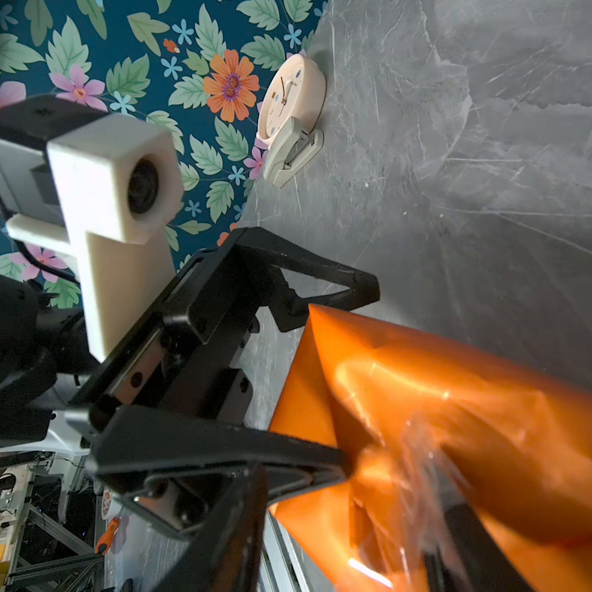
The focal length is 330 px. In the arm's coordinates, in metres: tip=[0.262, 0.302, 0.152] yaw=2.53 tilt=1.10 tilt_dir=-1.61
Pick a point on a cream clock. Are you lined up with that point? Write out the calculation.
Cream clock: pixel (293, 103)
Spot straight below the gripper: (364, 474)
Offset right in the picture ≈ -0.196 m
Offset up in the picture ≈ 0.390 m
Picture right, in the arm's axes = (cos(yaw), sin(yaw)) = (cos(2.53), sin(2.53)) = (-0.819, 0.574)
Picture up, in the arm's axes = (-sin(yaw), cos(yaw)) = (-0.574, -0.819)
Move = offset right × picture right + offset up × picture up = -0.196 × (-0.819, 0.574) + 0.390 × (-0.574, -0.819) = (-0.063, -0.432) m
Target = tip + move = (0.262, 0.302) + (-0.063, -0.432) = (0.199, -0.130) m
Length of the move = √((-0.063)² + (-0.432)²) = 0.437 m
Lined up (within 0.02 m)? 0.437 ≥ 0.02, so no
